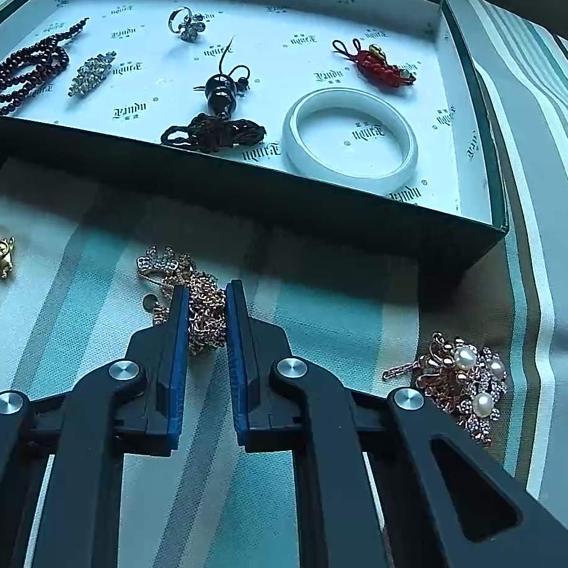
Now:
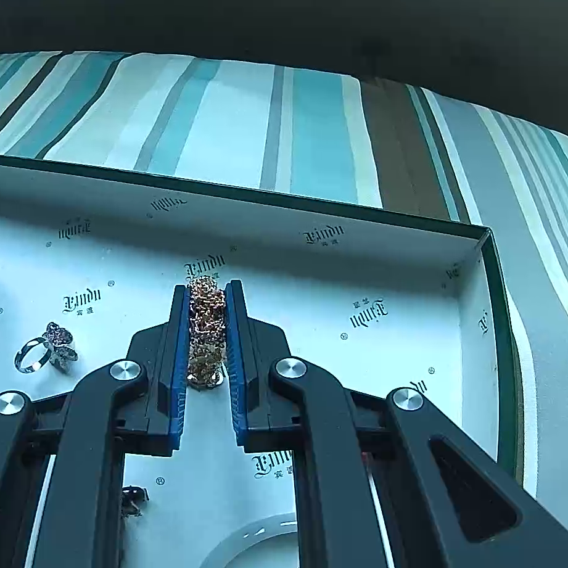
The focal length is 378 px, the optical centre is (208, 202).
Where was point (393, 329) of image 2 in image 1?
[392, 42]
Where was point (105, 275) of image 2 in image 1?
[216, 9]
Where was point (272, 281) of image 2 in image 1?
[317, 16]
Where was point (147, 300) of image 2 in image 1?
[244, 17]
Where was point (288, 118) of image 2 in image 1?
out of view
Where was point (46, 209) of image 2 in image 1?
out of view
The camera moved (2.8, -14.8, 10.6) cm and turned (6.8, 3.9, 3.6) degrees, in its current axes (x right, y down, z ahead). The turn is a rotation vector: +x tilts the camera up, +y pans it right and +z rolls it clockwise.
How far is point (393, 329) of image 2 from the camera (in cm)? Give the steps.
In image 1: (392, 42)
Lens distortion: too large to triangulate
Depth by eye ~ 14.4 cm
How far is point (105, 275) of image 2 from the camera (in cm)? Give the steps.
In image 1: (216, 9)
Lens distortion: too large to triangulate
Depth by eye ~ 17.0 cm
